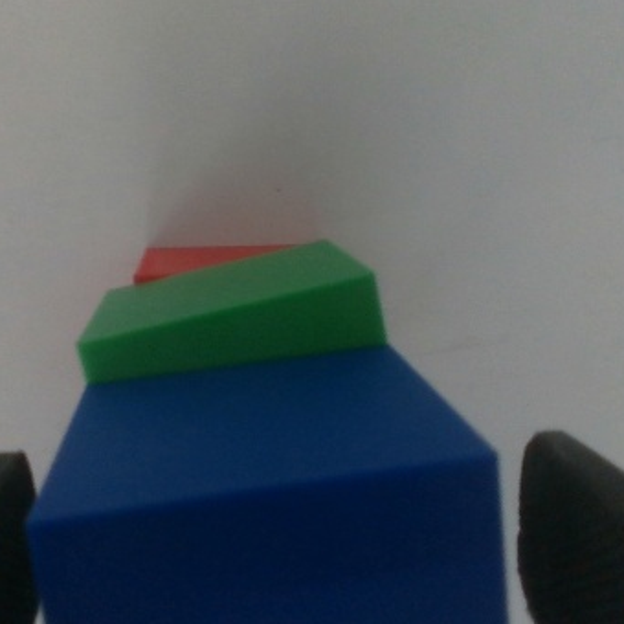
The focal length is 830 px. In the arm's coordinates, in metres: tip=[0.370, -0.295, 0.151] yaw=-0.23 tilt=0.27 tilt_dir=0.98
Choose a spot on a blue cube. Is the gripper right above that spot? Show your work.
Blue cube: at (272, 489)
Going straight down, the gripper lands at: (297, 497)
Gap right in the image ≈ -0.006 m
Gap up in the image ≈ 0.008 m
Image right, in the arm's axes = (cos(yaw), sin(yaw)) = (cos(-0.23), sin(-0.23)) = (0.974, -0.228)
Image up, in the arm's axes = (-sin(yaw), cos(yaw)) = (0.228, 0.974)
Move = gap right × image right + gap up × image up = -0.006 × (0.974, -0.228) + 0.008 × (0.228, 0.974) = (-0.004, 0.009) m
Target = tip + move = (0.370, -0.295) + (-0.004, 0.009) = (0.366, -0.286) m
Distance to move = √((-0.004)² + 0.009²) = 0.010 m
Lined up (within 0.02 m)? 0.010 < 0.02, so yes
